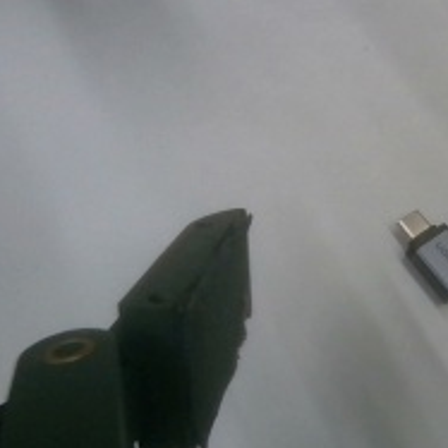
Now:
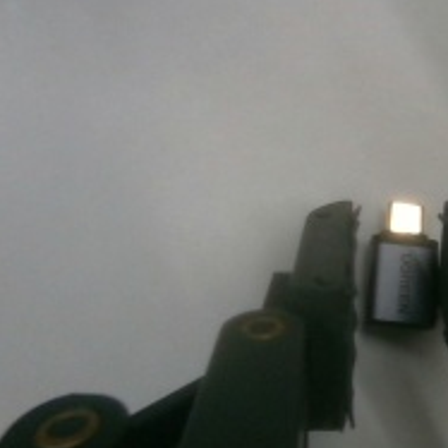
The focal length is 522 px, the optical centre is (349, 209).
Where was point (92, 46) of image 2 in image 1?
[177, 108]
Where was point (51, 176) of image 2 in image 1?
[155, 202]
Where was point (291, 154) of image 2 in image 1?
[335, 180]
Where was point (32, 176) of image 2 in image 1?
[141, 202]
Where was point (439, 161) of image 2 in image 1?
[445, 181]
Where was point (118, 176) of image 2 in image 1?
[206, 200]
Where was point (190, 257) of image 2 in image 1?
[267, 257]
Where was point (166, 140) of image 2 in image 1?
[240, 173]
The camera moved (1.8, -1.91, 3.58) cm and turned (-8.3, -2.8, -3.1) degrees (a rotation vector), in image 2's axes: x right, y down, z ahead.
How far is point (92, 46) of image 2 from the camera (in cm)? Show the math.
Match in image 1: (177, 108)
Lens distortion: small
Without the rotation = (177, 108) rotated by (8.3, 2.8, 3.1) degrees = (206, 20)
Disparity in x = 206 - 92 = 114 px
Pixels from centre = 206 - 349 = -143 px
Depth = (focal length * move right - pixels from centre * move ahead) / disparity = (522 * 1.8 - (-143) * 3.58) / 114 = (939.6 - (-511.94)) / 114 = 1451.54 / 114 = 12.7 cm
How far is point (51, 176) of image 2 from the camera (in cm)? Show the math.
Match in image 1: (155, 202)
Lens distortion: small
Without the rotation = (155, 202) rotated by (8.3, 2.8, 3.1) degrees = (184, 117)
Disparity in x = 184 - 51 = 133 px
Pixels from centre = 184 - 349 = -165 px
Depth = (focal length * move right - pixels from centre * move ahead) / disparity = (522 * 1.8 - (-165) * 3.58) / 133 = (939.6 - (-590.7)) / 133 = 1530.3 / 133 = 11.5 cm
